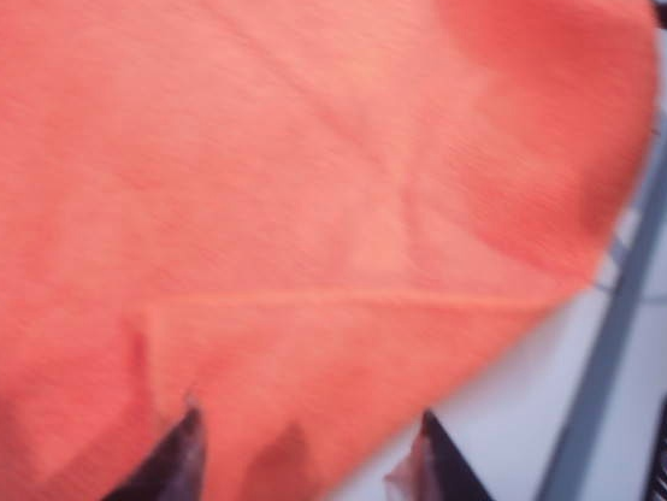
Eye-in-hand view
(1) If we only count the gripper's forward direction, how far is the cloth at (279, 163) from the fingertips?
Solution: 0.111 m
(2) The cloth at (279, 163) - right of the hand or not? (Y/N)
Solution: N
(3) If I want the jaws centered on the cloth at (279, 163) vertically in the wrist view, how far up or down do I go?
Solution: 0.002 m up
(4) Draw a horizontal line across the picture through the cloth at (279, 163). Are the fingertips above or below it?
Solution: below
